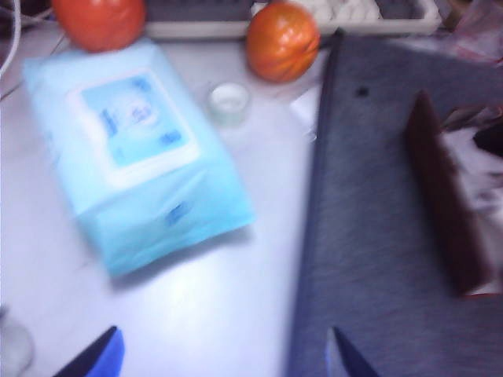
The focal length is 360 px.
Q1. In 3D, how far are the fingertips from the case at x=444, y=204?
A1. 9.7 inches

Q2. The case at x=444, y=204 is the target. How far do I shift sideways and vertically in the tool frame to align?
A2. right: 6.1 inches; down: 2.7 inches

